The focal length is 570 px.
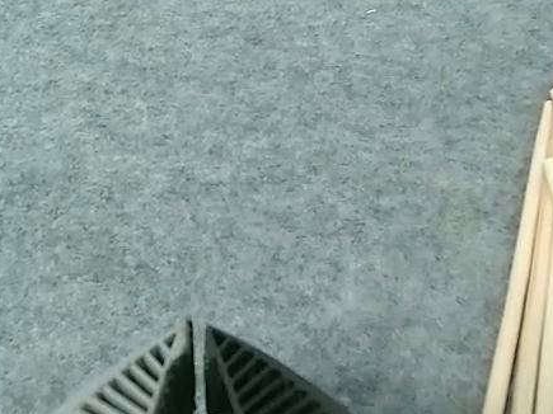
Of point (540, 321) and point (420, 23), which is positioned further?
point (420, 23)

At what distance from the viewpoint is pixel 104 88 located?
9.47 inches

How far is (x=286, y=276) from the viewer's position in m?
0.18

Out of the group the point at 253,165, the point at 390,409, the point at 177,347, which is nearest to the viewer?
the point at 177,347

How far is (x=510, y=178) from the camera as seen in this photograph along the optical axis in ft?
0.65

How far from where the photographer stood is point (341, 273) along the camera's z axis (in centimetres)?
18.4

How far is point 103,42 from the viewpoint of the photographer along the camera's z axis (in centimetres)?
25.3

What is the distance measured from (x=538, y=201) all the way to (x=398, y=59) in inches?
3.08

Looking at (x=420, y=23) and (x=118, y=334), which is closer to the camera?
(x=118, y=334)

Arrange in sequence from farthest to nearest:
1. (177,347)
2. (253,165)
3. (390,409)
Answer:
(253,165), (390,409), (177,347)

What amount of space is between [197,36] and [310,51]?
5.0 cm

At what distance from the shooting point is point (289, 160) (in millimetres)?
210

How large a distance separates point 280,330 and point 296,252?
0.03m

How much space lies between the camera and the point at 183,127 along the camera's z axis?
0.22 meters

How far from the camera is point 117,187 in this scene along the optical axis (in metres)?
0.21

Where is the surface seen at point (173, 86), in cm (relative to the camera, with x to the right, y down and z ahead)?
(-4.2, -4.9, 23.7)

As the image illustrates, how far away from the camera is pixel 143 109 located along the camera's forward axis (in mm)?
231

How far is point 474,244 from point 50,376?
139 millimetres

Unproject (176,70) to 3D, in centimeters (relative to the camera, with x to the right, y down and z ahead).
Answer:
(-4.2, -5.7, 24.2)

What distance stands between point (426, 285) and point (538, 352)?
3.6 centimetres

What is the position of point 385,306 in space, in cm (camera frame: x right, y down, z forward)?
(3.4, 3.1, 17.7)

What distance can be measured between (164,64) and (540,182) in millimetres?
152

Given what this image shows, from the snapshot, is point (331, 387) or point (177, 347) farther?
point (331, 387)
